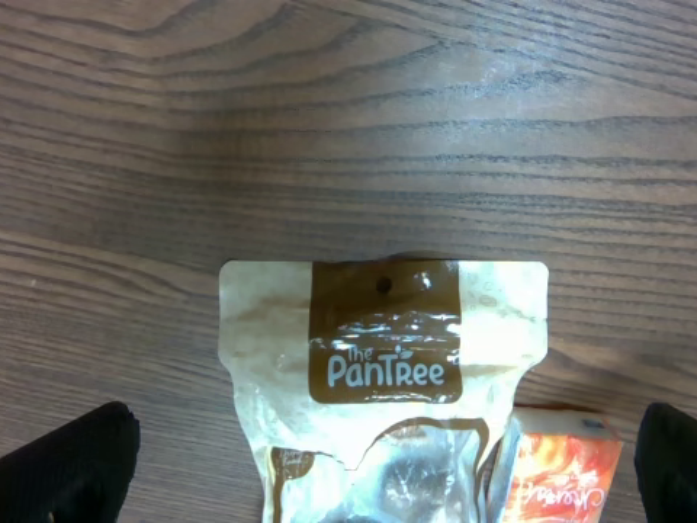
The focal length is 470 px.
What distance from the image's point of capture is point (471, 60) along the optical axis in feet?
0.636

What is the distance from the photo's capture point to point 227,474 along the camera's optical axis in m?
0.265

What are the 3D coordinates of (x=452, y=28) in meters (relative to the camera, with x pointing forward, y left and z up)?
(0.191, -0.043, 0.096)

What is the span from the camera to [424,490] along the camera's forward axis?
0.772ft

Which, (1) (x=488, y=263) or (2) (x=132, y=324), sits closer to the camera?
(1) (x=488, y=263)

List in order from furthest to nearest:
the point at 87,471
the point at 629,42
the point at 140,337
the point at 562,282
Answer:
the point at 140,337
the point at 562,282
the point at 629,42
the point at 87,471

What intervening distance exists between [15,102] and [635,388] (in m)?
0.323

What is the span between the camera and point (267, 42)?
0.646 ft

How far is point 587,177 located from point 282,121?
0.451 ft

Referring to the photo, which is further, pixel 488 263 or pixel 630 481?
pixel 488 263

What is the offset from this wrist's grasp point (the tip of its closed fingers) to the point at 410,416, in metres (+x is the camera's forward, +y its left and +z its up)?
(0.118, -0.023, -0.037)

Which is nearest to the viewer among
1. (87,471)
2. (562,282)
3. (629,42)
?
(87,471)

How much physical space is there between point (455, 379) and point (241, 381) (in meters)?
0.100

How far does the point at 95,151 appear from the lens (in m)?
0.215

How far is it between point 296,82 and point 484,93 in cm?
8.0

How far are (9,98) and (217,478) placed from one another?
21.1cm

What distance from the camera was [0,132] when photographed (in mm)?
215

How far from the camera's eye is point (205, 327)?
0.779ft

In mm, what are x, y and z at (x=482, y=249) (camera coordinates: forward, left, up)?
(217, -63, 6)

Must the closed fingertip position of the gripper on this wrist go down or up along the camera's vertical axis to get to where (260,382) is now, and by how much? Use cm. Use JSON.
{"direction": "down", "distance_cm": 2.2}

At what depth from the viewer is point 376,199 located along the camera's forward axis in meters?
0.214

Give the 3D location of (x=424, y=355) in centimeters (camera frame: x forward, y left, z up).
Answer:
(21.0, -3.4, -4.2)

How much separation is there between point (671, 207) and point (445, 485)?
6.80 inches

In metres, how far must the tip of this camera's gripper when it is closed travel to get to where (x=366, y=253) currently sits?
0.132

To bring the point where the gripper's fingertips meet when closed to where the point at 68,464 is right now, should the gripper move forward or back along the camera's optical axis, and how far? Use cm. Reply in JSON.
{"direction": "back", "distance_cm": 1.8}

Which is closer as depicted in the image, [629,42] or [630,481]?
[630,481]

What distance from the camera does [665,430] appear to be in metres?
0.078
